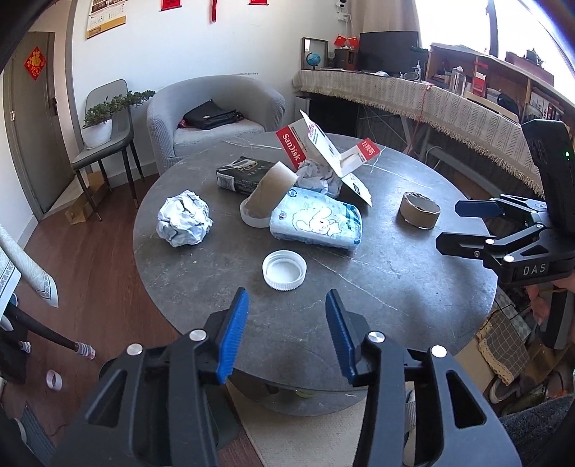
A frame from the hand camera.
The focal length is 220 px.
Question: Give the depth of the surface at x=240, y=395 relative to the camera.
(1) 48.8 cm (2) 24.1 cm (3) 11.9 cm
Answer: 1

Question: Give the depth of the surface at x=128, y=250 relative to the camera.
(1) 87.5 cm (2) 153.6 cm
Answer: 1

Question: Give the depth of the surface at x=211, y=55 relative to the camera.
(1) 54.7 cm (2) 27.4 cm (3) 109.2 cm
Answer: 3

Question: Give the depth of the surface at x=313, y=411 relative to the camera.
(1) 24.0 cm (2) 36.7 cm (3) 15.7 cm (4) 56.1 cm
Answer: 2

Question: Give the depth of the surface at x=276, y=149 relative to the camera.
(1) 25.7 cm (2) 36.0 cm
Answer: 2

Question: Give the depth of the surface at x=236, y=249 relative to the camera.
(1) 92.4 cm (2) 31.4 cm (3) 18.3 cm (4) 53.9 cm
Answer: 3

